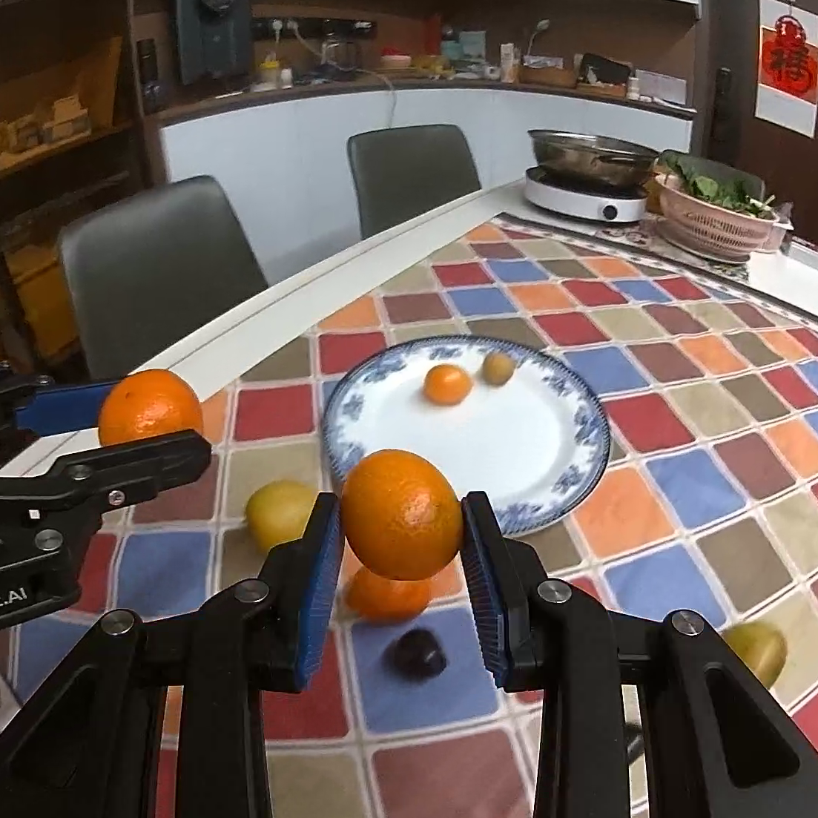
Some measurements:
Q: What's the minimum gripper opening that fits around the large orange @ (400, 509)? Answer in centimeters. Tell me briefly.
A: 2.9 cm wide.
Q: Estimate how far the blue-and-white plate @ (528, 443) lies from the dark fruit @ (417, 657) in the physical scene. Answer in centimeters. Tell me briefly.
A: Somewhere around 18.5 cm.
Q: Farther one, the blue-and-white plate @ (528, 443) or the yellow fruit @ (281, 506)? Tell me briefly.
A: The blue-and-white plate, I'd say.
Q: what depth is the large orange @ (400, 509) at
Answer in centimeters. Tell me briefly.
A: Approximately 10.1 cm.
